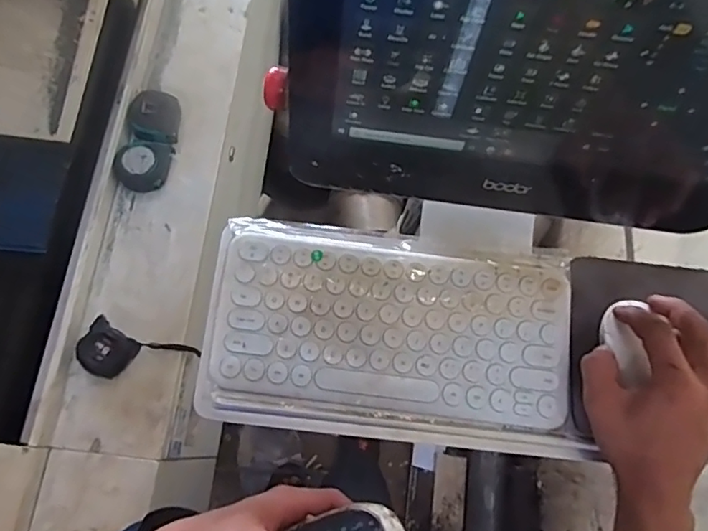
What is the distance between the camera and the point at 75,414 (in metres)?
0.726

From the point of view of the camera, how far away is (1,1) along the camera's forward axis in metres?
0.840

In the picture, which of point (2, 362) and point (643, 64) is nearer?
point (643, 64)

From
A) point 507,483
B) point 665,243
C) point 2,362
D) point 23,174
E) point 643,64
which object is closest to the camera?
point 643,64

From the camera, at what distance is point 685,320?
1.442 feet

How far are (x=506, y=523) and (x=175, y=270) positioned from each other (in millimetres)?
1060

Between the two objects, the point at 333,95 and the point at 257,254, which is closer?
the point at 333,95

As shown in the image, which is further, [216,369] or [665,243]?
[665,243]

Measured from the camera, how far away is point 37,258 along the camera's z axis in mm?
748

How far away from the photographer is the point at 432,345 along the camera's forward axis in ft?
1.490

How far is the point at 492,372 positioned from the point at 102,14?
2.616 feet

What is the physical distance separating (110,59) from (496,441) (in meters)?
0.844

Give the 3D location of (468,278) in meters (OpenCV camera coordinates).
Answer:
(0.095, 0.011, 0.470)

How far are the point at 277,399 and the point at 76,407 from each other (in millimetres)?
437

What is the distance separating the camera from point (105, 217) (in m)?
0.804

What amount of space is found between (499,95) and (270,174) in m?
1.330

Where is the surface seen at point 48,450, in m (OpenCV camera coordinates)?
(-0.398, 0.241, 0.701)

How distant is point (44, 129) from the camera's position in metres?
0.790

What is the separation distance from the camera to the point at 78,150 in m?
0.814

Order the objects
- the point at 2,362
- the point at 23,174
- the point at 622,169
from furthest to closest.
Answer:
the point at 23,174 > the point at 2,362 > the point at 622,169

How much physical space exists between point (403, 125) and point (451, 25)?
0.270 feet

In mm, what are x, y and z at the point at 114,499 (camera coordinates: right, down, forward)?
(-311, 304, 702)

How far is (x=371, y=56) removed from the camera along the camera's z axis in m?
0.326
